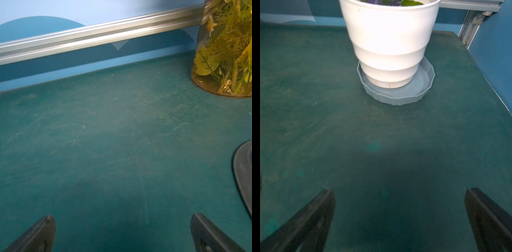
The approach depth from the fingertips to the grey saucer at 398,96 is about 0.17 metres.
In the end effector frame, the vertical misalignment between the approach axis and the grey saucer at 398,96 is 0.02 metres up.
